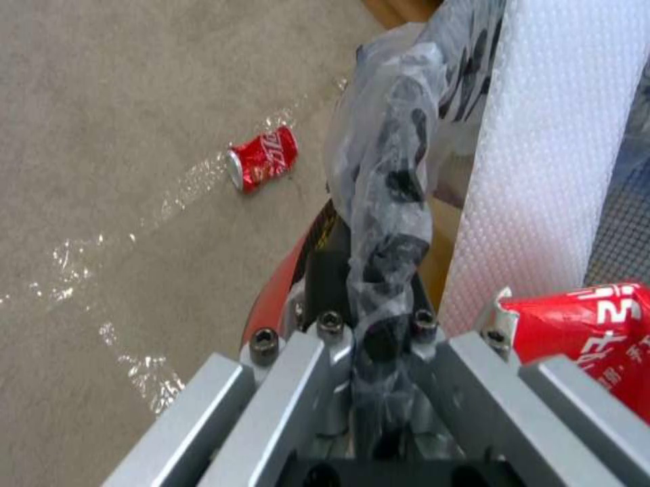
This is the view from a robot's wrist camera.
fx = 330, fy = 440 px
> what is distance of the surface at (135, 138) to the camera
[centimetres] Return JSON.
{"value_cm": 53.7}
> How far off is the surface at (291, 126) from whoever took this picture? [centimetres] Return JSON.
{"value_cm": 67.1}
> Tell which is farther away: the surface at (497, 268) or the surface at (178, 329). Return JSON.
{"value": "surface at (178, 329)"}
